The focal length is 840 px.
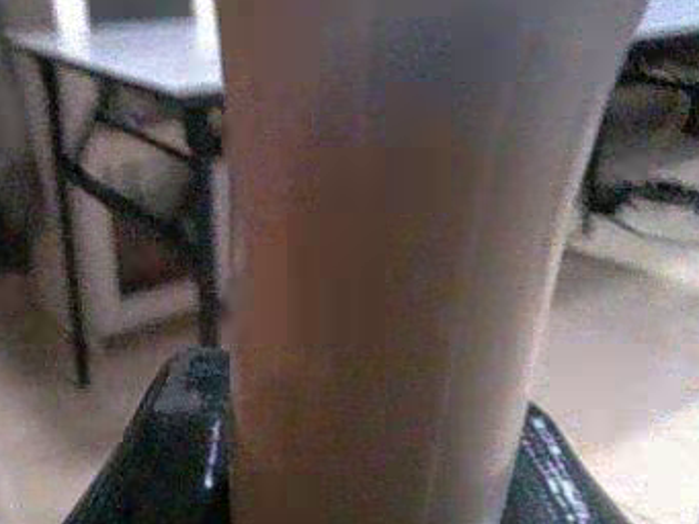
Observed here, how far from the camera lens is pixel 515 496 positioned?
6.3cm

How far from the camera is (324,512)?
55 millimetres

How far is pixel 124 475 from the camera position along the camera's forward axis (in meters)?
0.061

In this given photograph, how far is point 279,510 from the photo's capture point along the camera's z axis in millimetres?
57

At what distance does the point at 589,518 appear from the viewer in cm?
6.2

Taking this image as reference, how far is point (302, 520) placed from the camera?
5.6cm

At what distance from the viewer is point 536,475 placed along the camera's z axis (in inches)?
2.56
